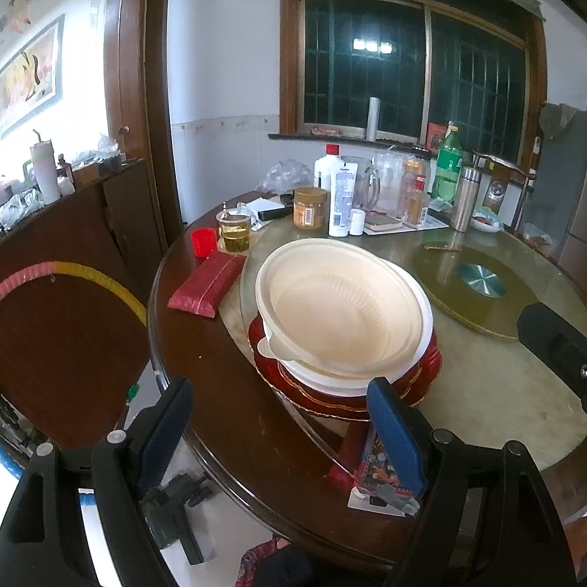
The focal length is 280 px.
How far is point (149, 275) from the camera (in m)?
1.44
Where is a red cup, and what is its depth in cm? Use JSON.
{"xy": [204, 239], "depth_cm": 52.6}
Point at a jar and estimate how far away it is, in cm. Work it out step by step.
Location: (309, 200)
Edges: (293, 208), (326, 208)
Size in pixels = 326 - 293 = 33 px
Real size ≈ 6.8 cm
Depth = focal length * real size / size in pixels = 280 * 6.8 / 33 = 57.7 cm
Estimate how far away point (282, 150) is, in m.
1.55
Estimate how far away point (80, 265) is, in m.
0.82
